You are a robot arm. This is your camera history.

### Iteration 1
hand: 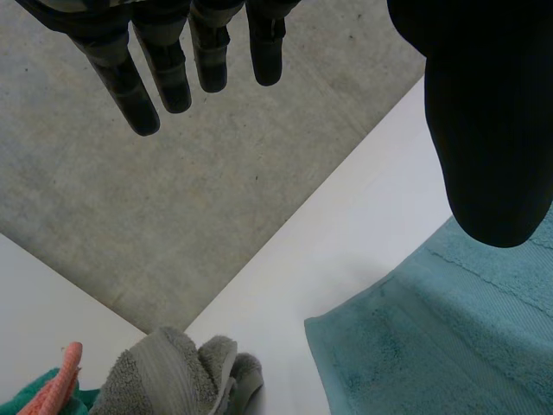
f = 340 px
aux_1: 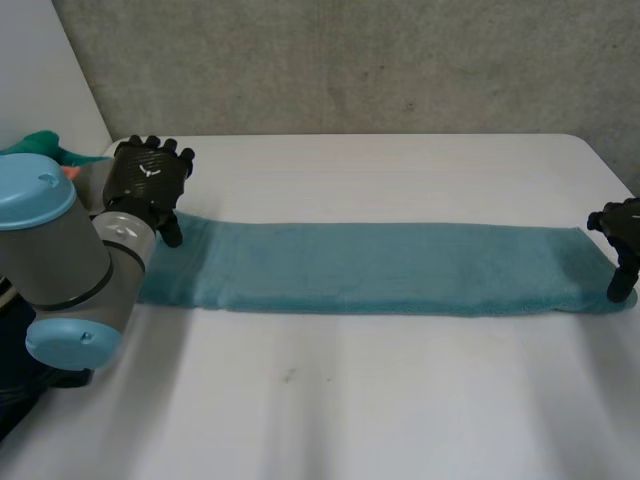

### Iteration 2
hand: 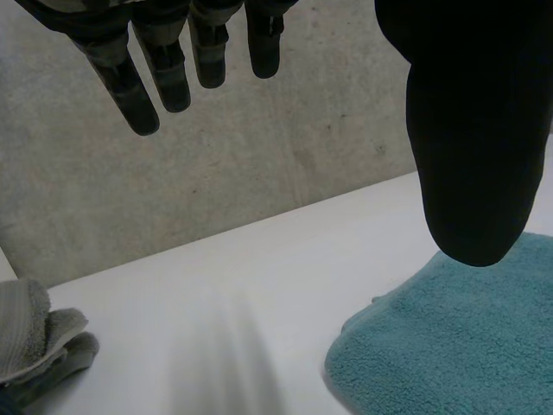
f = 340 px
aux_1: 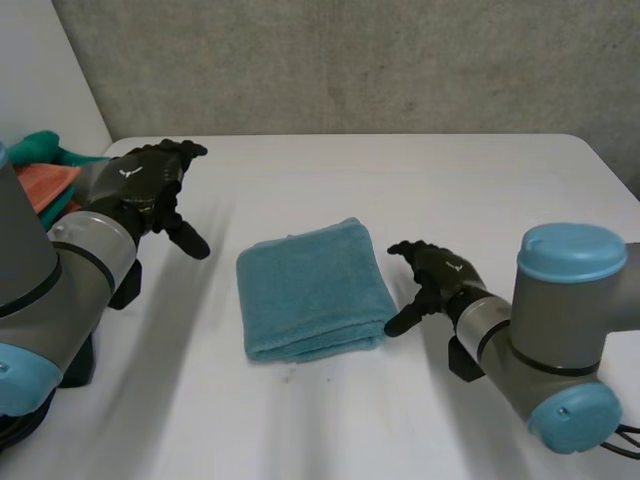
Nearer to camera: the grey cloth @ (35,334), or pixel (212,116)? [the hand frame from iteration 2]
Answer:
the grey cloth @ (35,334)
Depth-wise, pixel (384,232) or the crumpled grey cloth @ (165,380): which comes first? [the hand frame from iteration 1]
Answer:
the crumpled grey cloth @ (165,380)
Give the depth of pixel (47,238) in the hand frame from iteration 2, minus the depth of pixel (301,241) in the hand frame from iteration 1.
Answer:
9.9 cm
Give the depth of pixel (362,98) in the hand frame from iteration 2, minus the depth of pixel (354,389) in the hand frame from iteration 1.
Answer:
46.9 cm
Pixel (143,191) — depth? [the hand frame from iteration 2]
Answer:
approx. 65.5 cm
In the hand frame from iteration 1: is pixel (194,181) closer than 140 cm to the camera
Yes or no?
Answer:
yes
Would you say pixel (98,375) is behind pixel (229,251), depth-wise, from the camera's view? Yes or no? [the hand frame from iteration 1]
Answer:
no
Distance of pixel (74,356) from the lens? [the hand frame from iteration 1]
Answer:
approx. 17.9 cm
